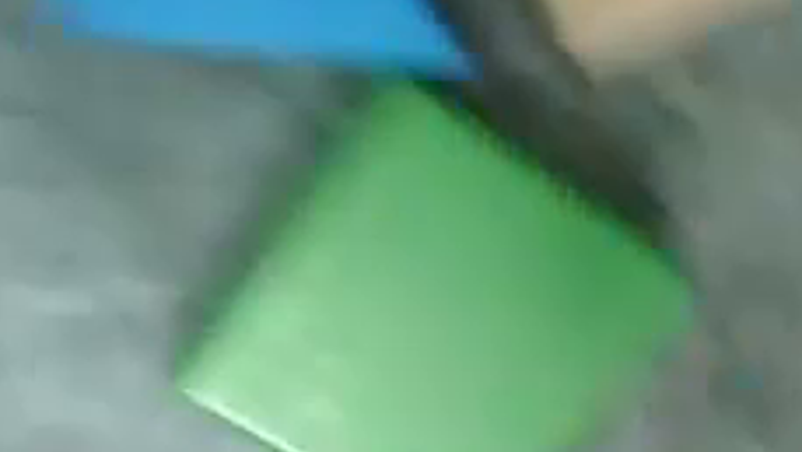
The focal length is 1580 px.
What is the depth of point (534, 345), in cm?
15.8
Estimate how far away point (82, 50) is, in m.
0.142
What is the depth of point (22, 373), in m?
0.155
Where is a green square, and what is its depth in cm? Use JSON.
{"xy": [446, 313], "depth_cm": 15.6}
